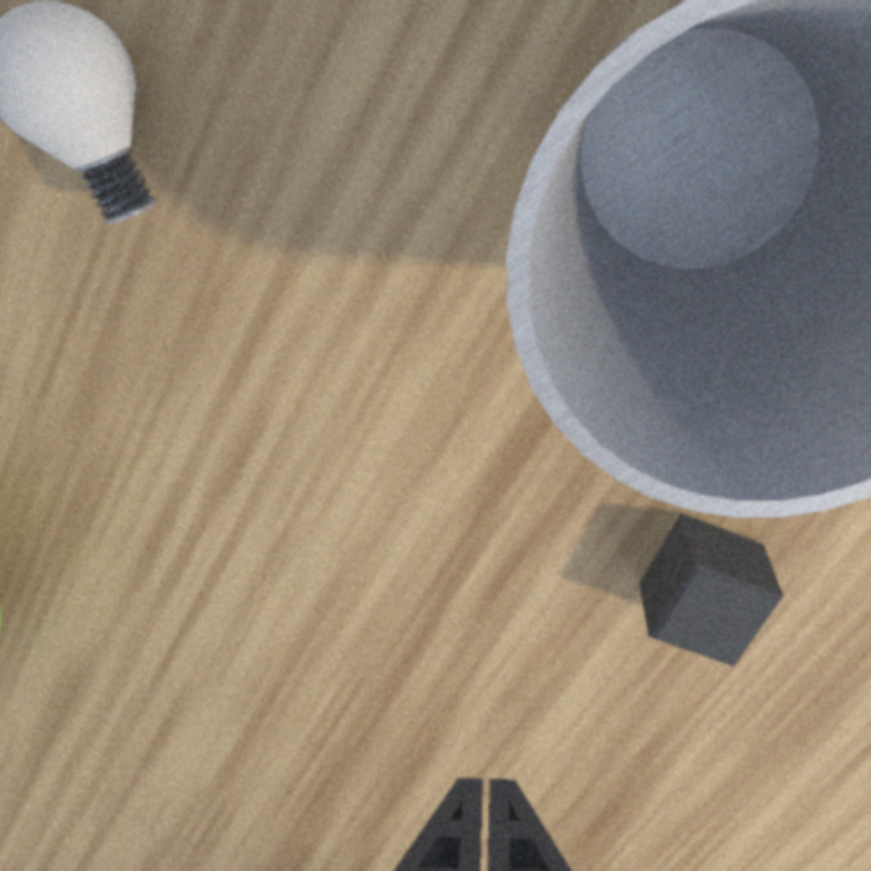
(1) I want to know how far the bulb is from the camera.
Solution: 17.6 centimetres
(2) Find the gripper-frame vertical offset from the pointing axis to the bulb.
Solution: Up by 8.5 centimetres
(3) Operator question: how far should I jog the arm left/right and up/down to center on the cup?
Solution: Right by 6.2 centimetres, up by 5.4 centimetres
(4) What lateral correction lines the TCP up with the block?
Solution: Right by 5.0 centimetres
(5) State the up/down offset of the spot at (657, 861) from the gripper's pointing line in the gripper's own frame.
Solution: Down by 15.1 centimetres
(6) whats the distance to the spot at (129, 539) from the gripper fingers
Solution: 14.7 centimetres
